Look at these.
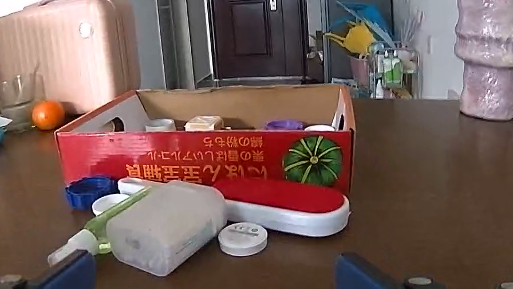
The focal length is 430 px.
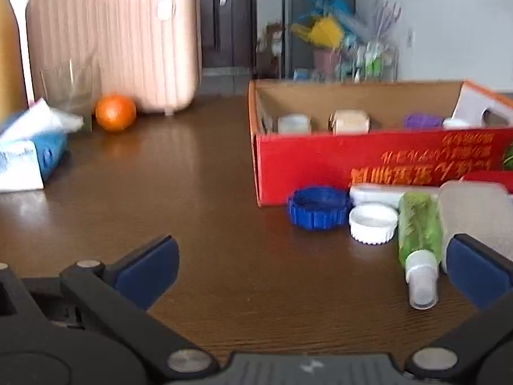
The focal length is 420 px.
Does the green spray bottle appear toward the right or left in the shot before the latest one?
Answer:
left
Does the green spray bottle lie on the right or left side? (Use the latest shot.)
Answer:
right
